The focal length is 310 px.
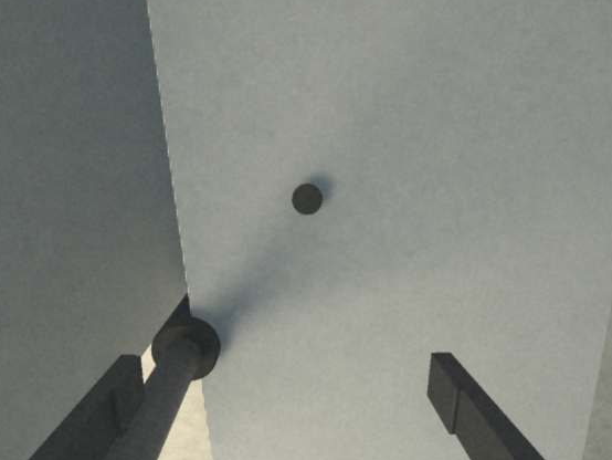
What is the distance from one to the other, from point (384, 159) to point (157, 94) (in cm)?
105.4

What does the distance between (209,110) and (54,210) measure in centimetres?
48.8

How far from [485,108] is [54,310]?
81.1 cm

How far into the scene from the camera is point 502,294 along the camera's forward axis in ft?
1.409

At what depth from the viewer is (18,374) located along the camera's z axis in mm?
528

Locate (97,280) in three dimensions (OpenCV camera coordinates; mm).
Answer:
(-510, 120, 743)

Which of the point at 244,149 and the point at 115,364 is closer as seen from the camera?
the point at 115,364

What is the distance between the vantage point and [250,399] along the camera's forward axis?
18.22 inches

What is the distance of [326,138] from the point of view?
0.367 meters

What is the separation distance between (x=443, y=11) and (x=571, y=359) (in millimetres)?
488

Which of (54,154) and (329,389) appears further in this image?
(54,154)

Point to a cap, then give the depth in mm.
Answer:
(307, 199), 374 mm

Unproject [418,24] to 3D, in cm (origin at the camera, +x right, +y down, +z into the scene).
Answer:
(12.2, -22.6, 33.8)

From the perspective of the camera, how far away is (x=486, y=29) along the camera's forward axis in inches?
13.46

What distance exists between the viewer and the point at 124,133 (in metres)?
0.875

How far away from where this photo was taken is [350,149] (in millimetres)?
372

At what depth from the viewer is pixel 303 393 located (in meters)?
0.462
